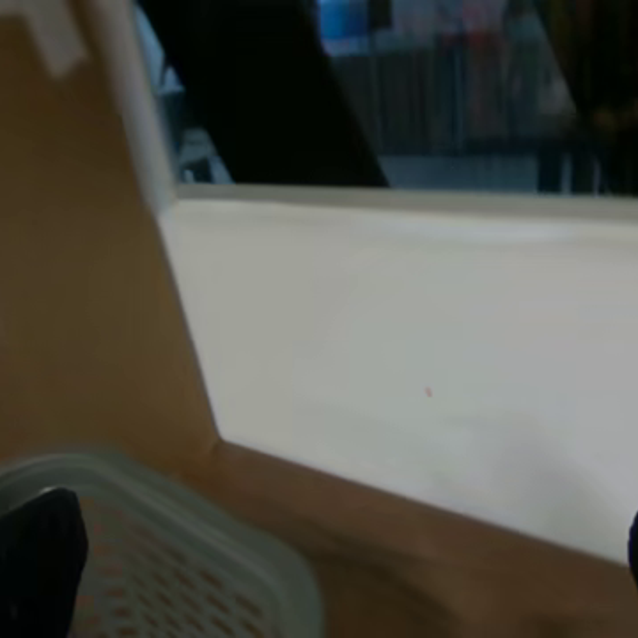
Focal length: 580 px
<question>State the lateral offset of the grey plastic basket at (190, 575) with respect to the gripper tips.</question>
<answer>Left 4 inches.</answer>
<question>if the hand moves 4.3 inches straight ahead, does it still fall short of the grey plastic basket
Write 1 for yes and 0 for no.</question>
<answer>1</answer>
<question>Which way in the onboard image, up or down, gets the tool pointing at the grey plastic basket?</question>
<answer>Down.</answer>
